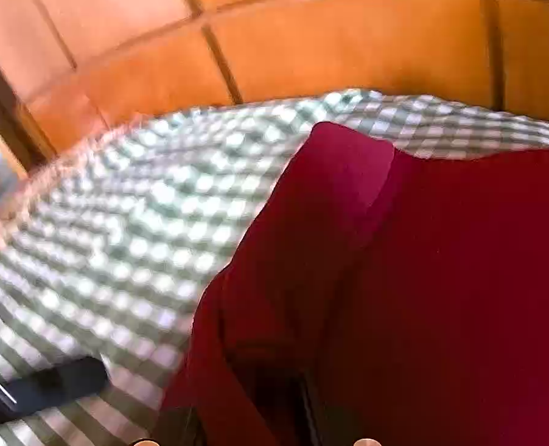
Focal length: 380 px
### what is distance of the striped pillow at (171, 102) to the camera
This image doesn't seem to have a striped pillow in it.

### Find the depth of the spot at (383, 73).
17 in

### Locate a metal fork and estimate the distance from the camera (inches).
No metal fork in view, so I can't say.

### Please compute the straight-line distance between the spot at (112, 225) and the spot at (190, 198).
4 in

### Is a green-and-white checked bedspread in the frame?
yes

